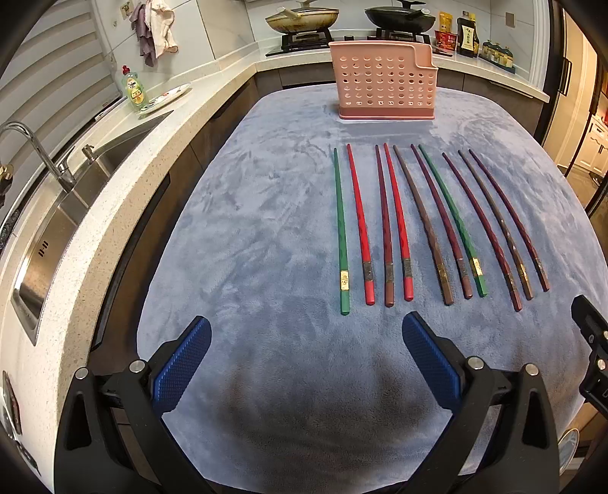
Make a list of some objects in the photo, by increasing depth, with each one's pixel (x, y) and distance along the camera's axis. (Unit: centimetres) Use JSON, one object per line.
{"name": "green chopstick", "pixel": [479, 278], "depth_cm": 17.1}
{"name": "brown chopstick", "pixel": [441, 272], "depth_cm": 18.5}
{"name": "brown chopstick", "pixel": [460, 263], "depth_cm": 18.6}
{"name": "red chopstick", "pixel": [389, 271], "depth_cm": 19.7}
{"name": "green chopstick", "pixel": [344, 278], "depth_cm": 20.1}
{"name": "red chopstick", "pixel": [405, 252], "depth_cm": 20.3}
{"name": "red chopstick", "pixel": [366, 258], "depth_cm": 20.9}
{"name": "pink plastic basket", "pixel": [375, 79], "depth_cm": 30.1}
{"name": "white plate", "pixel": [159, 102], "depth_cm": 56.2}

